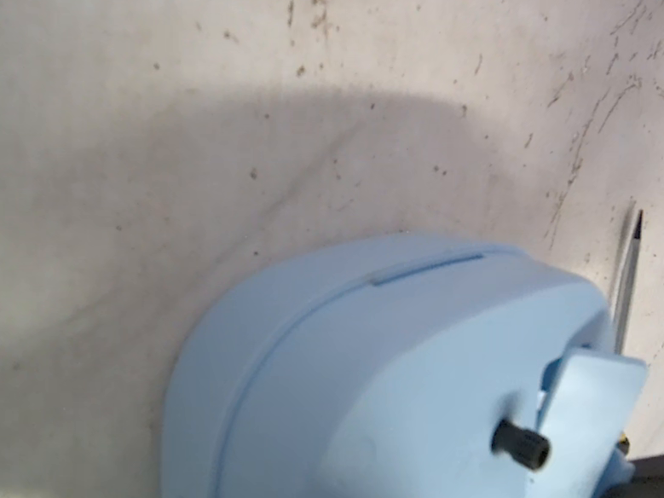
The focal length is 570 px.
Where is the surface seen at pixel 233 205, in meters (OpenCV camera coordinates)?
(-0.017, -0.007, 0.100)

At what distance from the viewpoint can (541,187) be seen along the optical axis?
0.163 m

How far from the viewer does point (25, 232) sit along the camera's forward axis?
79mm

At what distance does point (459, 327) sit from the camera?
0.086 meters

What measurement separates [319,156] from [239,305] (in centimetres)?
3.1

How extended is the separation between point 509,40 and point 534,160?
0.032 metres

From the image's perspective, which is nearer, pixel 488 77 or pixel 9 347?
pixel 9 347

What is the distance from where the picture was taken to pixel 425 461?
88mm

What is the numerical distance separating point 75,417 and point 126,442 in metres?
0.011

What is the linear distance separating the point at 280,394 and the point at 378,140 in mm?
57

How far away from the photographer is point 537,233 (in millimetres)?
167

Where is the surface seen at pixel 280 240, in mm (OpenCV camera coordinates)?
(-10, -1, 108)

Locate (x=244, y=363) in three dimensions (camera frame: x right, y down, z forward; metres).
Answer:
(-0.014, 0.017, 0.086)

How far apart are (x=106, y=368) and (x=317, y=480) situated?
1.59 inches

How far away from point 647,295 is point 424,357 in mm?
186

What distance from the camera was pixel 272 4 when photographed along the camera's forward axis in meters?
0.096

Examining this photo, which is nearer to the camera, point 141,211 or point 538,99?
point 141,211

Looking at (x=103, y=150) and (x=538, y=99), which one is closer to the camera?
(x=103, y=150)

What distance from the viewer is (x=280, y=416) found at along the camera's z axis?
0.079 meters

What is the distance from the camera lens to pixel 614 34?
172 millimetres

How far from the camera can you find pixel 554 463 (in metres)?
0.112
